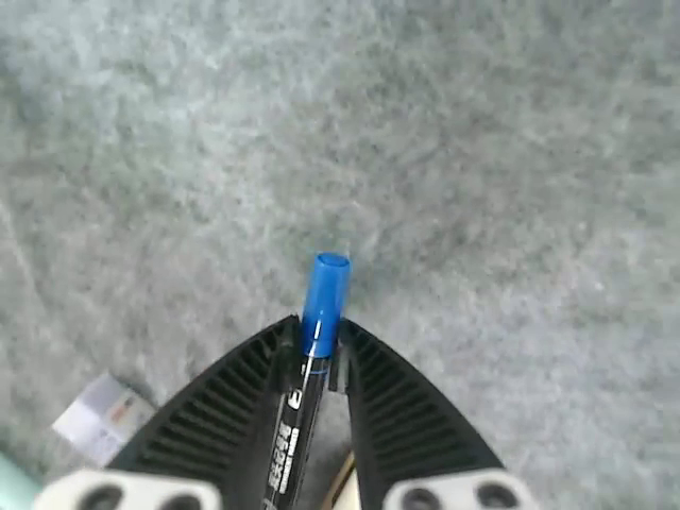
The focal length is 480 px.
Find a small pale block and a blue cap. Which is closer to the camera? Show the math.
Small pale block: at (105, 418), depth ~ 13.8 cm
Blue cap: at (324, 286), depth ~ 11.6 cm
Compare the depths: 11.6 < 13.8
Closer to the camera: blue cap
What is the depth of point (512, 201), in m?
0.121
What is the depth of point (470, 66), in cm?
11.2
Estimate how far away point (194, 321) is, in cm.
13.8
